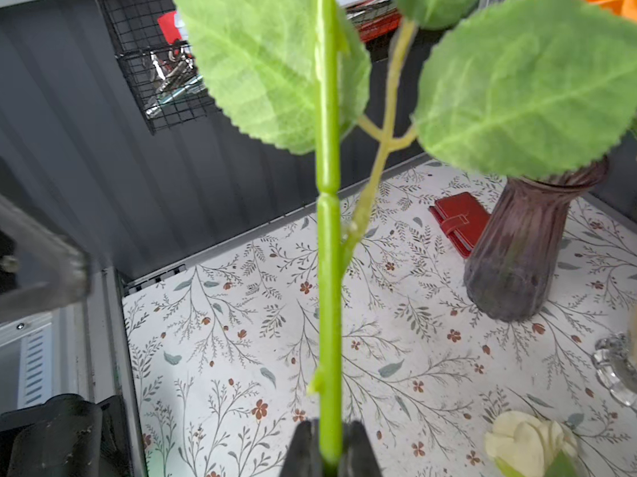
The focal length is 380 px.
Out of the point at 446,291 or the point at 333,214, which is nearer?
the point at 333,214

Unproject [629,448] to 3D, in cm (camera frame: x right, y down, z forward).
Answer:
(31.8, 19.9, 38.6)

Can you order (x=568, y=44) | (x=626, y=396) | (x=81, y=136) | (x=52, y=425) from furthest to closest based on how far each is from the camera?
1. (x=81, y=136)
2. (x=626, y=396)
3. (x=52, y=425)
4. (x=568, y=44)

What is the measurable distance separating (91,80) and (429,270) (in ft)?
1.614

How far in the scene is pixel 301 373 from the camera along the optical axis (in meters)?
0.477

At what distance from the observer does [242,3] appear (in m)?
0.082

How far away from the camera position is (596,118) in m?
0.067

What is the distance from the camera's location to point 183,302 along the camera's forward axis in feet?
1.859

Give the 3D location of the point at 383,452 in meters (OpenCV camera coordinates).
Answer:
(0.069, 0.210, 0.411)

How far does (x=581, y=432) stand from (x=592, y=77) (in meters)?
0.459

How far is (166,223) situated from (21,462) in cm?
36.6

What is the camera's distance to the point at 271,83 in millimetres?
84

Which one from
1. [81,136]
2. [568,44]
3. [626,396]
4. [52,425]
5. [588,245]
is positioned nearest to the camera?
[568,44]

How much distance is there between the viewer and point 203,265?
23.88 inches

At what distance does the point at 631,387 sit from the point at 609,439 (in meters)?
0.058

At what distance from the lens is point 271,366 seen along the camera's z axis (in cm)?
48.7

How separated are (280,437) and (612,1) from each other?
448 mm

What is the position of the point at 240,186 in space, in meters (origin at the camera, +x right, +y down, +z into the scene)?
(-0.128, -0.081, 0.643)

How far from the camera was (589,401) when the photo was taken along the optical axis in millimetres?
418

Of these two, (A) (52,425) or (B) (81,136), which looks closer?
(A) (52,425)

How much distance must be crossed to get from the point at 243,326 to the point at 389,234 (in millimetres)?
257

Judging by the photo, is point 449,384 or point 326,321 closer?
point 326,321

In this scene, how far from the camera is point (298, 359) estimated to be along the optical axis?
48.9 centimetres
